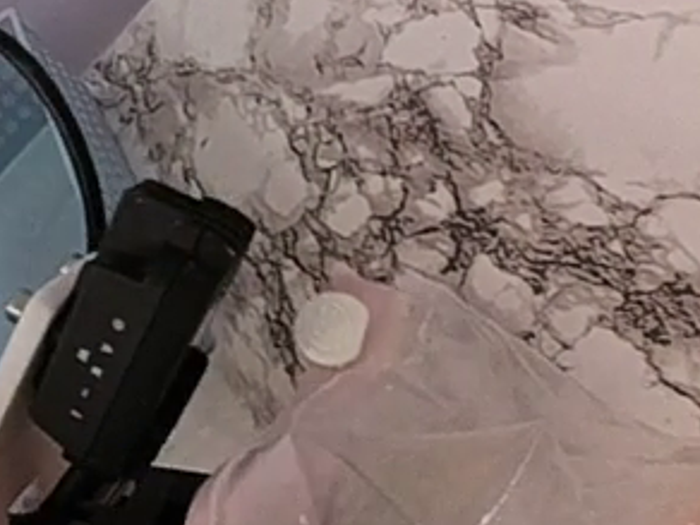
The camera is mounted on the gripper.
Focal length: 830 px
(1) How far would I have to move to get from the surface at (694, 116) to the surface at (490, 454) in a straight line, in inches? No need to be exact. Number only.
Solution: 6
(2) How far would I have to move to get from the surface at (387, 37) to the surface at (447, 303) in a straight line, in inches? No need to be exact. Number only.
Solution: 6
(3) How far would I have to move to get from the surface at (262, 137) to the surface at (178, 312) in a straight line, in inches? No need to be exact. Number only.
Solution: 12
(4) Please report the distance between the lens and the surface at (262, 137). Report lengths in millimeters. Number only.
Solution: 431
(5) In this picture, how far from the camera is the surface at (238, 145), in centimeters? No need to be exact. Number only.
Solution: 44
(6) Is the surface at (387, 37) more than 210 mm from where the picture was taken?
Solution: Yes
